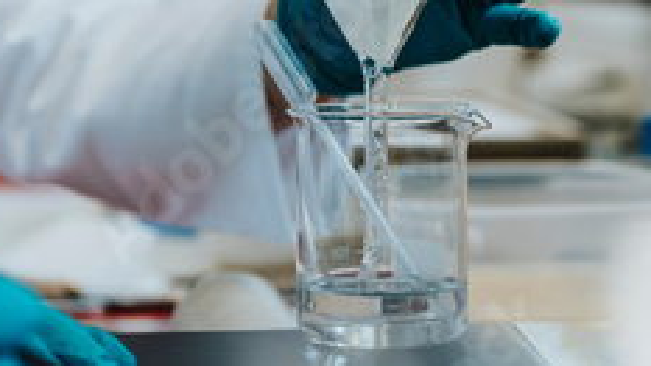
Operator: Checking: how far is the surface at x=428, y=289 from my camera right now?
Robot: 96.8 cm
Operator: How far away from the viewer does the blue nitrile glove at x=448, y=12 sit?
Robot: 110.0 cm
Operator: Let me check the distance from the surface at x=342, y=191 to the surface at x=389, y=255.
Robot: 3.2 cm
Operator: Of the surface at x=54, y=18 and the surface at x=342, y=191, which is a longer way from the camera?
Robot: the surface at x=54, y=18
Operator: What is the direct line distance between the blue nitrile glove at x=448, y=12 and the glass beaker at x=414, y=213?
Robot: 16.0 cm
